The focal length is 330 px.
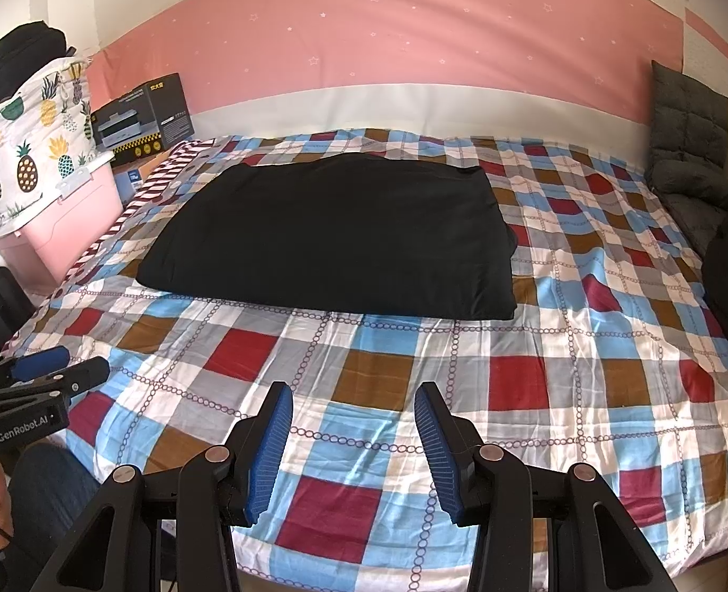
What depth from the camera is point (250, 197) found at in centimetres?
47.8

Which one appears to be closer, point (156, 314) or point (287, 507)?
point (287, 507)

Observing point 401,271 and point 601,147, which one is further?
point 601,147

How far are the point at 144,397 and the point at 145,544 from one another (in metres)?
0.34

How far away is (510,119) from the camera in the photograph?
776mm

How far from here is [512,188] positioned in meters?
0.65

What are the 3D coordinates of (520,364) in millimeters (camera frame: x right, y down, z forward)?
(178, 76, 333)

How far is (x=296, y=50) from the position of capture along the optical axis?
2.454 feet

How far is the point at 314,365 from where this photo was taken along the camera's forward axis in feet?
1.13

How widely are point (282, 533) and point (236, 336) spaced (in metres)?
0.24

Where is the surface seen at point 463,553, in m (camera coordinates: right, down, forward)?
(0.081, 0.201, 0.189)

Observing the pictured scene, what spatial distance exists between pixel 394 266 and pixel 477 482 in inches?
12.17

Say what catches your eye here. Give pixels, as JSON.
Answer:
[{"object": "black bag", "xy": [10, 60]}, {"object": "pineapple-print cover", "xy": [26, 160]}]

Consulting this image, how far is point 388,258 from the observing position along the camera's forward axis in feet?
1.23

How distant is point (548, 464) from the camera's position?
0.24 metres

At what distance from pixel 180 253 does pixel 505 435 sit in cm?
46.9

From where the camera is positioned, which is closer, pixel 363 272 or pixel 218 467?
pixel 218 467

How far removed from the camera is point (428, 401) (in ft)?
0.35
